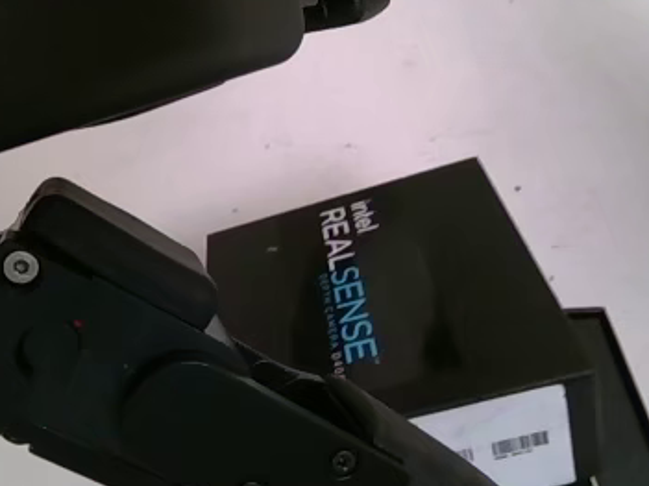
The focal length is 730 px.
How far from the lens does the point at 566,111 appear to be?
316 mm

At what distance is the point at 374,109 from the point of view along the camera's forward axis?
0.308 metres

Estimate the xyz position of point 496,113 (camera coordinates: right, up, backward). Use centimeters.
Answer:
(7.2, 5.5, -31.3)

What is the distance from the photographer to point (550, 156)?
0.306 m

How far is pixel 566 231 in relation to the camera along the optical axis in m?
0.289

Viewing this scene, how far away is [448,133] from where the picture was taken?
1.005 ft

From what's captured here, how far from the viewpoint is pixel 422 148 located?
302 millimetres

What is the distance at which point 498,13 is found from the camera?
0.336 metres

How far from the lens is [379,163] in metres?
0.296

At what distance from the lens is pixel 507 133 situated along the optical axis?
0.309 meters

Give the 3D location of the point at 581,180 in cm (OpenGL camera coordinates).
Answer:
(10.2, 2.5, -30.1)

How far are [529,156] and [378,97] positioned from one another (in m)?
0.066

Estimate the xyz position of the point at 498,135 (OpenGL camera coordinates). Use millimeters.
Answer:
(71, 45, -308)
